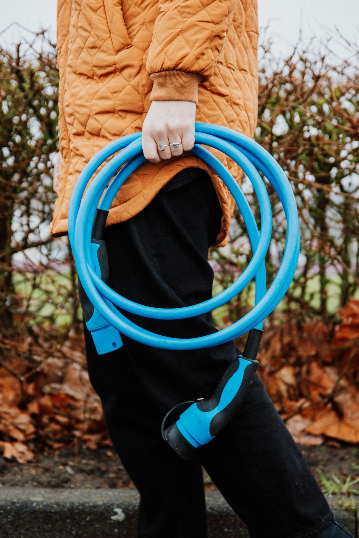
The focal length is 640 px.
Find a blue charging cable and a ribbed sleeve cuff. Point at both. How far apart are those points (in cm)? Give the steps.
Blue charging cable: at (111, 301), depth ≈ 117.6 cm
Ribbed sleeve cuff: at (175, 86), depth ≈ 111.8 cm
Offset in the image plane ≈ 39.5 cm
Depth offset = 117.6 − 111.8 = 5.8 cm
Total distance = √(offset in the image plane² + depth offset²) = √(39.5² + 5.8²) = 39.9 cm
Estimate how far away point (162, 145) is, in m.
1.145
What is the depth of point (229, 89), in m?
1.234
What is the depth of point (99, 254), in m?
1.220
